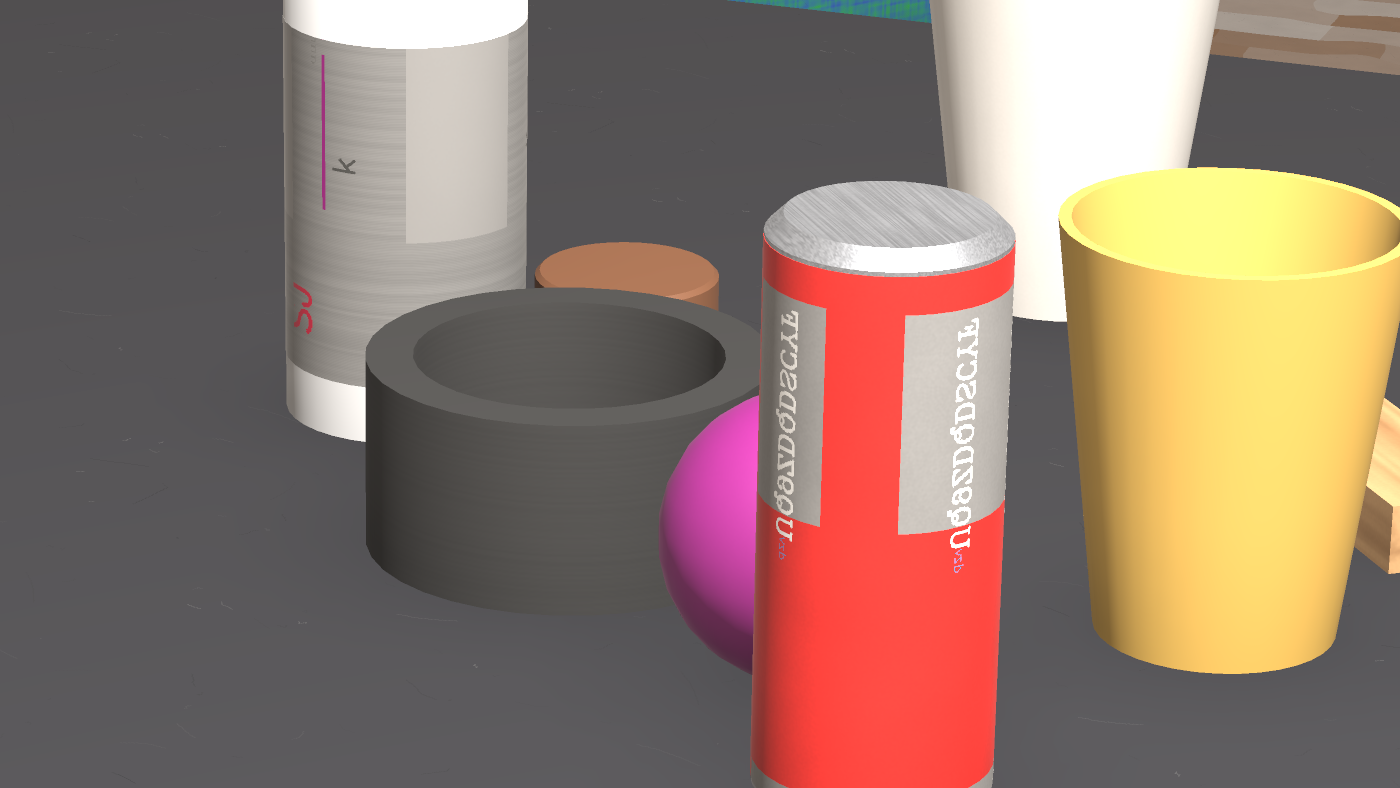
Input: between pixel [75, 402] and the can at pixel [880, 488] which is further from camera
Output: The farther one is pixel [75, 402].
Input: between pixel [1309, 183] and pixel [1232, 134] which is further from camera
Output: The farther one is pixel [1232, 134].
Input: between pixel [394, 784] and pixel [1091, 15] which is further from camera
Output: The farther one is pixel [1091, 15].
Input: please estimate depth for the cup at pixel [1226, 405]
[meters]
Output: It's roughly 1.17 m from the lens.
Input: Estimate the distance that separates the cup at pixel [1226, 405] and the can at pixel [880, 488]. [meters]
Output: They're about 0.12 m apart.
